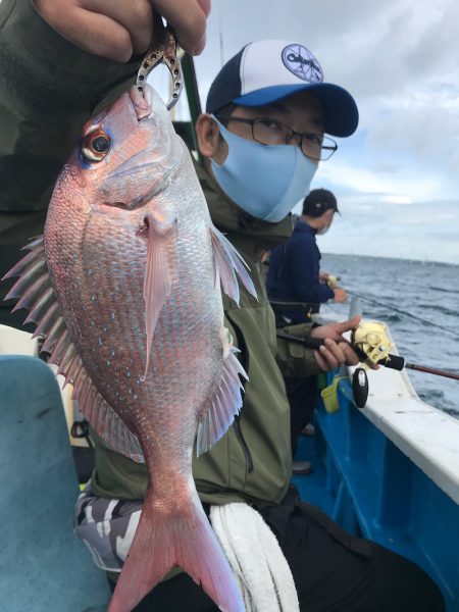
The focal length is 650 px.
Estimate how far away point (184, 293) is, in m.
0.721
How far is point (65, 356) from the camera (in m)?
0.738
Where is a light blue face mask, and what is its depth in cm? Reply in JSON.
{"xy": [263, 176], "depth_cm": 105.3}
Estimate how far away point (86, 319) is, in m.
0.708
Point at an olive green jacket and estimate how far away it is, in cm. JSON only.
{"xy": [263, 395], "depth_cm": 102.7}
